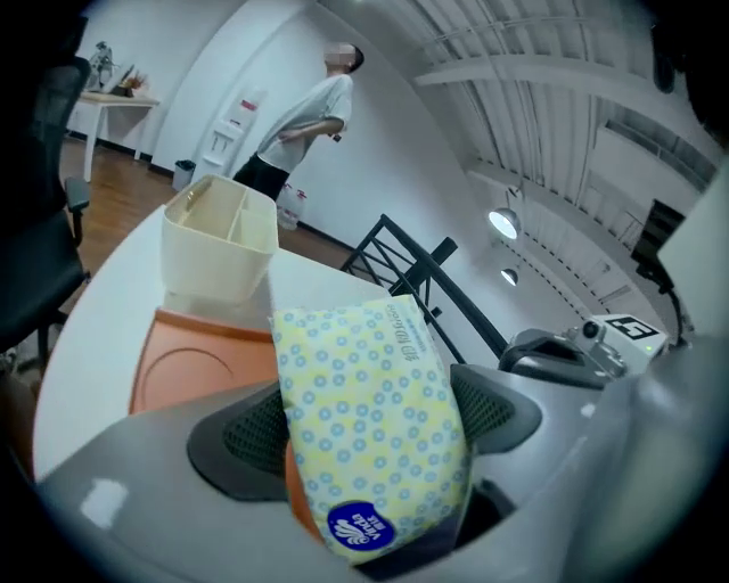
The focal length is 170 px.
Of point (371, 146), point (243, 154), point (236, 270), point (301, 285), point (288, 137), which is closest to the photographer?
point (236, 270)

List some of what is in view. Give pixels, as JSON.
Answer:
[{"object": "tissue pack", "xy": [366, 377]}, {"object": "cream divided container", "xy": [219, 232]}, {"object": "person", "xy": [303, 125]}]

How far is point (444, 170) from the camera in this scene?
2302mm

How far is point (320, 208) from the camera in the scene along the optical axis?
82.44 inches

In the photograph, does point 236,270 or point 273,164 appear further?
point 273,164

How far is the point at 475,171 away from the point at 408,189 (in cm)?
134.2

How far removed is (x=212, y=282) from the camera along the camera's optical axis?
0.184 metres

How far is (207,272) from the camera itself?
6.69 inches

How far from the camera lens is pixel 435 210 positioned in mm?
2742

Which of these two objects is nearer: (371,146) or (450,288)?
(450,288)

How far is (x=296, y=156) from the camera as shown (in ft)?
2.935

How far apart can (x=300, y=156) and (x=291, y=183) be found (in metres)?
1.028

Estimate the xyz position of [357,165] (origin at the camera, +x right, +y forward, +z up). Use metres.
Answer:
(-0.134, 1.895, 1.550)

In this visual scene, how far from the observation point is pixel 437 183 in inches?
95.63

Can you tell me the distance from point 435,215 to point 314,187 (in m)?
2.077

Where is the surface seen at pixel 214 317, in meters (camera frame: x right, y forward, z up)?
(-0.225, 0.203, -0.042)

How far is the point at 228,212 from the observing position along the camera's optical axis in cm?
26.0

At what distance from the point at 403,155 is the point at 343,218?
121.8cm
